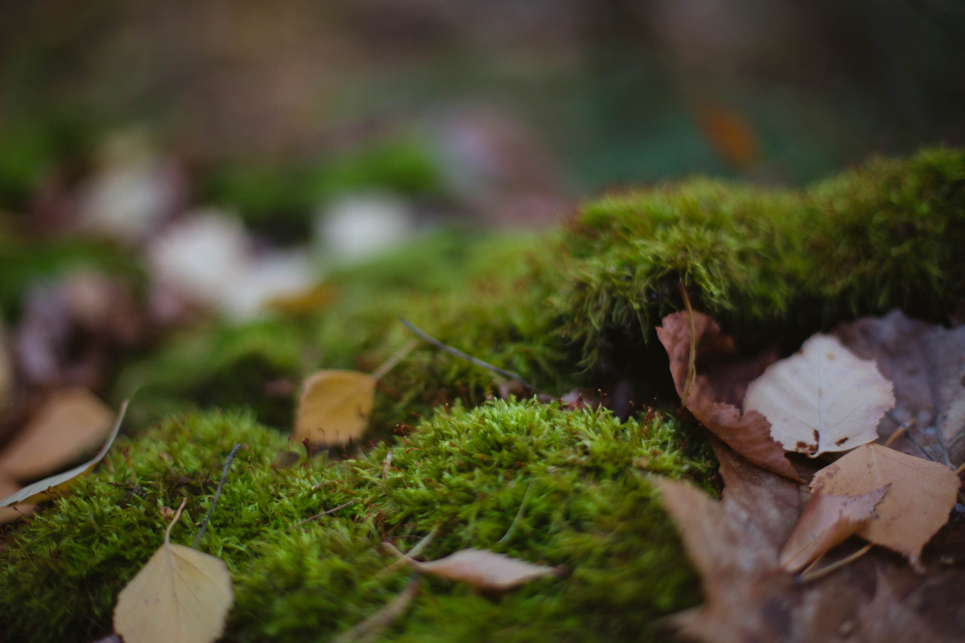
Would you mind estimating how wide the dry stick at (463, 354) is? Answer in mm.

about 2 millimetres

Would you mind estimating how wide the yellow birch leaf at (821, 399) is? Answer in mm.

about 34 millimetres

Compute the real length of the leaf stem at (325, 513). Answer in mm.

about 18 millimetres

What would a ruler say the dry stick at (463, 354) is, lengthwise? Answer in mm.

about 54 millimetres

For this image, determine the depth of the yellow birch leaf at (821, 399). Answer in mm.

about 179 millimetres

